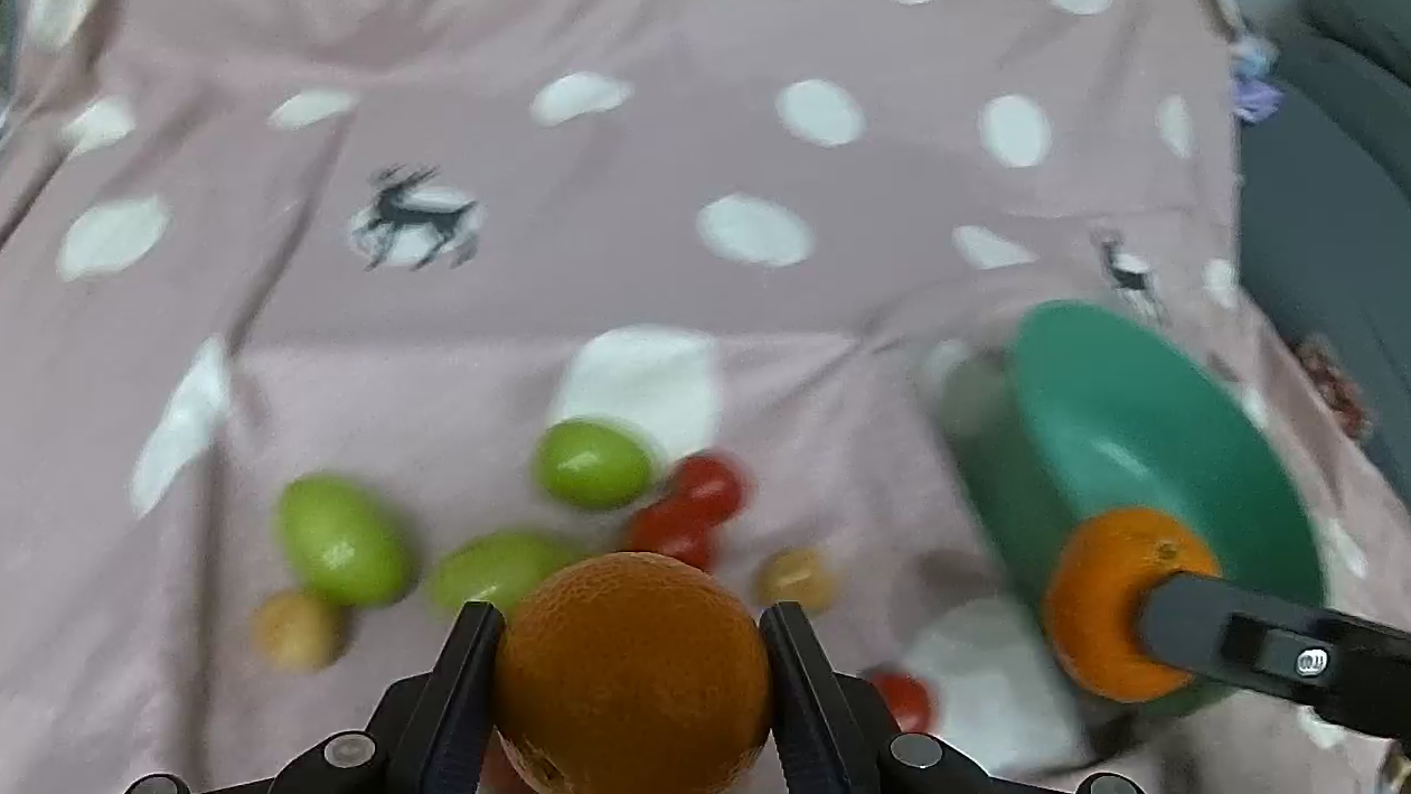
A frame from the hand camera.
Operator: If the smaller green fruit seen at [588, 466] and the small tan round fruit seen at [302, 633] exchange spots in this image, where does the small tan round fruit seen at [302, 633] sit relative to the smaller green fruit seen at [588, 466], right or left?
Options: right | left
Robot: right
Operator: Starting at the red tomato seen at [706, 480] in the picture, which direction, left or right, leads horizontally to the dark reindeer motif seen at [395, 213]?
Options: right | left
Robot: left
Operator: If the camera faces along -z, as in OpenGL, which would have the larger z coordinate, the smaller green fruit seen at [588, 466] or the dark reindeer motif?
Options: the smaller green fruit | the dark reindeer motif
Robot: the smaller green fruit
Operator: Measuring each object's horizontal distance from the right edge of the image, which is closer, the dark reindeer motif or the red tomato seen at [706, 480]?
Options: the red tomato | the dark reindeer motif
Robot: the red tomato
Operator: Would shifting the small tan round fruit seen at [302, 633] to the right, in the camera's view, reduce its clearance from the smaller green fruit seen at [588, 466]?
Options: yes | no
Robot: yes
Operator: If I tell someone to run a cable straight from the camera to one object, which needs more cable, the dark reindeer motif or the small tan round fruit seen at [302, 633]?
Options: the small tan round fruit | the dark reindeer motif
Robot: the dark reindeer motif
